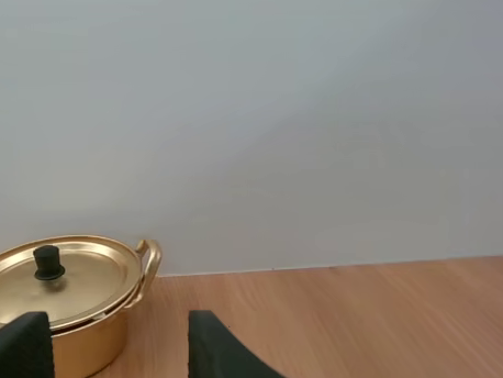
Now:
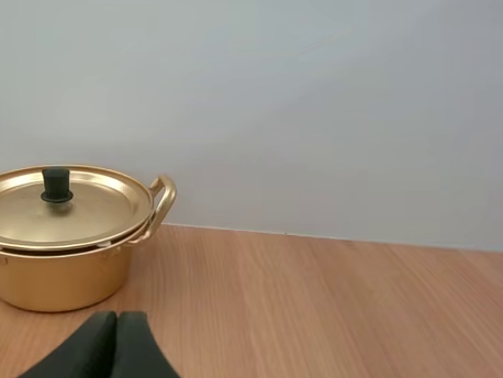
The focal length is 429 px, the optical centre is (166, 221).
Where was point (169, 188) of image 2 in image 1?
[154, 249]
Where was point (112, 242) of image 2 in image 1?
[106, 313]
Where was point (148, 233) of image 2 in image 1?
[140, 296]
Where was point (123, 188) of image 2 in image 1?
[112, 253]
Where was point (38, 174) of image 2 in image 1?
[30, 251]
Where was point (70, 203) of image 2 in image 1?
[63, 278]
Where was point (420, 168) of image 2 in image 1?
[387, 191]
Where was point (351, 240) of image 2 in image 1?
[337, 266]
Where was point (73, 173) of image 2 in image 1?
[62, 245]
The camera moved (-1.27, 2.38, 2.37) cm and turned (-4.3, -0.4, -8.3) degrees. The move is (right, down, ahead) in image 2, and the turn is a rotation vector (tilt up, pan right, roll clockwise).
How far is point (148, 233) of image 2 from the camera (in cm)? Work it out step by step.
In image 1: (140, 296)
Lens distortion: small
Without the rotation = (140, 296) rotated by (4.3, 0.4, 8.3) degrees = (135, 259)
Disparity in y = 259 - 233 = 26 px
Pixels from centre = 259 - 221 = 38 px
Depth = (focal length · move down - pixels from centre · move ahead) / disparity = (429 · 2.38 - 38 · 2.37) / 26 = (1021.02 - 90.06) / 26 = 930.96 / 26 = 35.8 cm
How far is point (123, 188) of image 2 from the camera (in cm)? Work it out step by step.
In image 1: (112, 253)
Lens distortion: small
Without the rotation = (112, 253) rotated by (4.3, 0.4, 8.3) degrees = (113, 213)
Disparity in y = 213 - 188 = 25 px
Pixels from centre = 213 - 221 = -8 px
Depth = (focal length · move down - pixels from centre · move ahead) / disparity = (429 · 2.38 - (-8) · 2.37) / 25 = (1021.02 - (-18.96)) / 25 = 1039.98 / 25 = 41.6 cm
